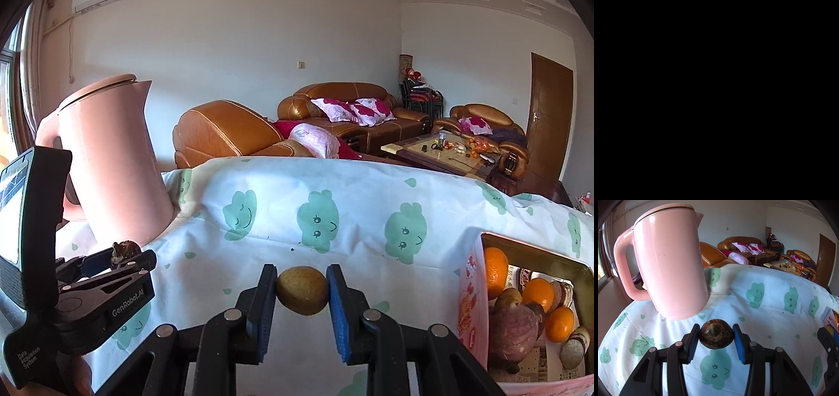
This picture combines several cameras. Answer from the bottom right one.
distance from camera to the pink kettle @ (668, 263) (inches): 4.6
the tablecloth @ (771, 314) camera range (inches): 6.8
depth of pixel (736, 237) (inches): 82.8
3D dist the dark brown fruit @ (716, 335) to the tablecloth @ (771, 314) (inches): 5.6
